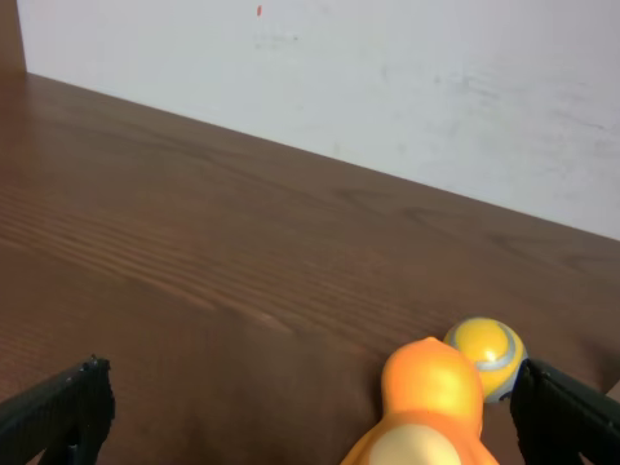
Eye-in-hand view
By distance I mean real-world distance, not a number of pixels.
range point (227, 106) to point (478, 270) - 0.407 m
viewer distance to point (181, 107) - 0.627 m
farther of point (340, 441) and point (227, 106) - point (227, 106)
